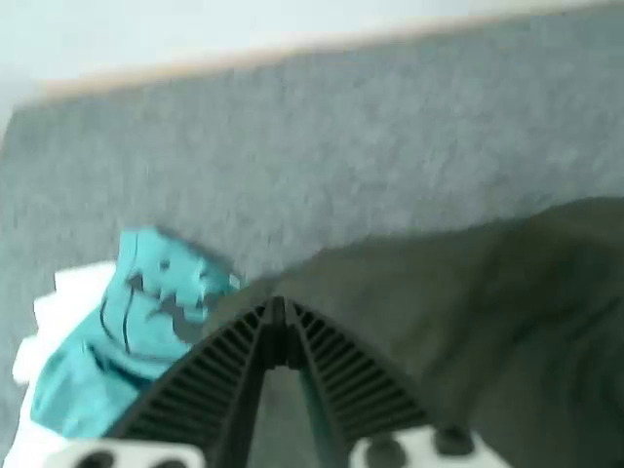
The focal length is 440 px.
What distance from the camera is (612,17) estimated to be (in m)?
0.394

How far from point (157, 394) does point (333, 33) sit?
437 mm

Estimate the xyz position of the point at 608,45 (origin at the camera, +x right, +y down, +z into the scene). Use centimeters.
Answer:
(26.2, -16.6, 38.4)

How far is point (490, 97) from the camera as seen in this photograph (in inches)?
15.42

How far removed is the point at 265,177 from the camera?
0.416 metres

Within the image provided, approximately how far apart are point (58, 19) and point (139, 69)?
9.0cm

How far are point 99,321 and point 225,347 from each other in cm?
27.4

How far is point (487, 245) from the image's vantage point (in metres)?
0.337

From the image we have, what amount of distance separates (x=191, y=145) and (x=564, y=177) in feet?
1.122

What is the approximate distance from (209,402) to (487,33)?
441 mm

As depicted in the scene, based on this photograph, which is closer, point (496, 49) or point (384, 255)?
point (384, 255)

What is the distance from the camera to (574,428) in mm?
273

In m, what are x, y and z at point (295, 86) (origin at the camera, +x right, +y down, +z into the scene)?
(-0.015, -0.152, 0.449)

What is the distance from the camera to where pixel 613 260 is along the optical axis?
306 millimetres

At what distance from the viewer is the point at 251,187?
0.416 m

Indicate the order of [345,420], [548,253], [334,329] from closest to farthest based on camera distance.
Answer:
[345,420] < [334,329] < [548,253]

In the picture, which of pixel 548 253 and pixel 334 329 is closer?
pixel 334 329

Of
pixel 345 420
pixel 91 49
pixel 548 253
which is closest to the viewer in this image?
pixel 345 420

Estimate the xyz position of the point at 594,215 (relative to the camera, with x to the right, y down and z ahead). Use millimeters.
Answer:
(210, -14, 327)

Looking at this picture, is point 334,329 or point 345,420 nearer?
point 345,420

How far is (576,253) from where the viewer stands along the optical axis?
31.5 cm

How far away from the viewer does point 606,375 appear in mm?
278

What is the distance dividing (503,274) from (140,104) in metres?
0.410
